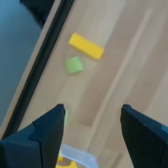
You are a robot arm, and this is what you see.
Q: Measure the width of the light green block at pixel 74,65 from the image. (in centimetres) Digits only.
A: 3.5
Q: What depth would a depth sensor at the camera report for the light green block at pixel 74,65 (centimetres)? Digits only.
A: 31.9
